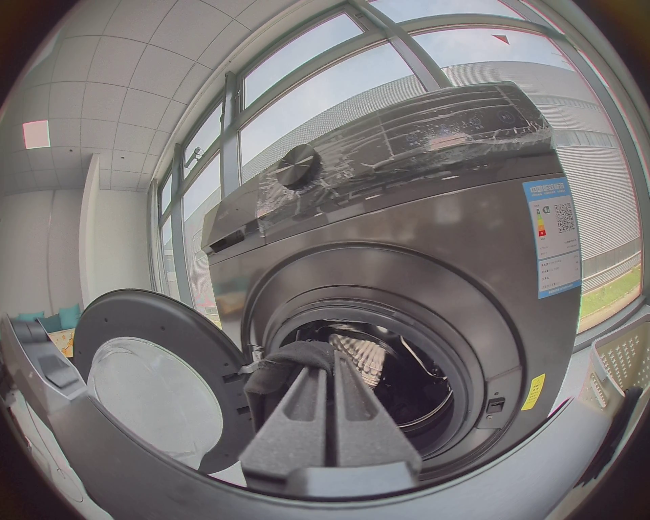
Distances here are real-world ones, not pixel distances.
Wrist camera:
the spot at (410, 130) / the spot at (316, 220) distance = 6 in
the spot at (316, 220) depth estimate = 8 in
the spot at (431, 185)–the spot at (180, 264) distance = 109 in
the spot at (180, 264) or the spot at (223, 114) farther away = The spot at (180, 264)
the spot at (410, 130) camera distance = 6 in
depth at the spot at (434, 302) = 6 in
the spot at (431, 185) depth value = 6 in
